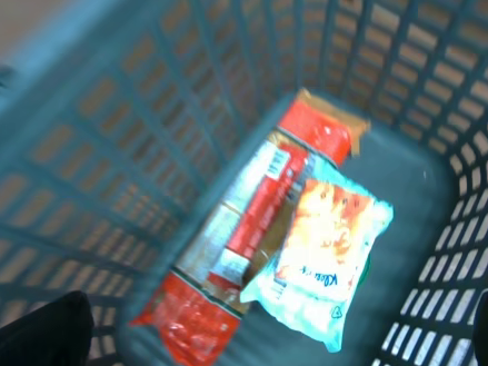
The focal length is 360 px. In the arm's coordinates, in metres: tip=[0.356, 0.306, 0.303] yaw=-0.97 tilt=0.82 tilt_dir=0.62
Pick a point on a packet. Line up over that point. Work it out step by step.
Packet: pixel (318, 239)
Where the gripper would land: (278, 318)
Offset right in the picture ≈ 0.033 m
Offset up in the picture ≈ 0.060 m
Picture right, in the arm's axes = (cos(yaw), sin(yaw)) = (cos(-0.97), sin(-0.97)) = (0.565, -0.825)
Picture up, in the arm's axes = (-sin(yaw), cos(yaw)) = (0.825, 0.565)
Move = offset right · picture right + offset up · picture up = 0.033 · (0.565, -0.825) + 0.060 · (0.825, 0.565) = (0.068, 0.007) m
Target = tip + move = (0.356, 0.306) + (0.068, 0.007) = (0.424, 0.313) m
Distance to move = √(0.068² + 0.007²) = 0.068 m
Lined up before moving (within 0.02 m)? 0.068 ≥ 0.02, so no
